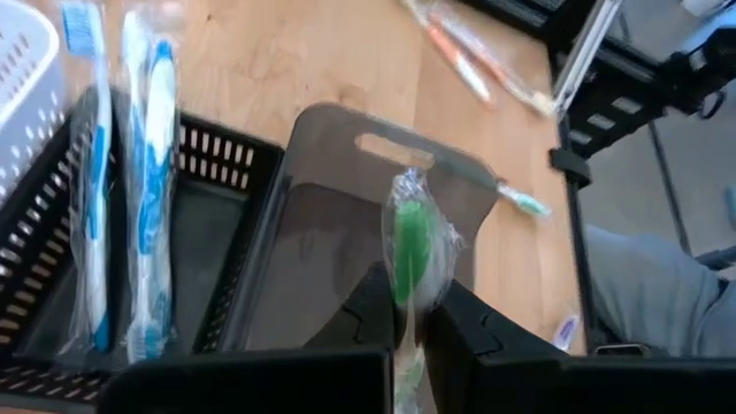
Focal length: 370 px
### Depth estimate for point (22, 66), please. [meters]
0.198 meters

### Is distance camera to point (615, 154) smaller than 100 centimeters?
No

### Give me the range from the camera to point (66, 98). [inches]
7.4 inches

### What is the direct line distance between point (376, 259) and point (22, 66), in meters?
0.239 meters

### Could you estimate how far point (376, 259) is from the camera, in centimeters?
28.4 centimeters

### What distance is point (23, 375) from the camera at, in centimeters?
16.9 centimeters

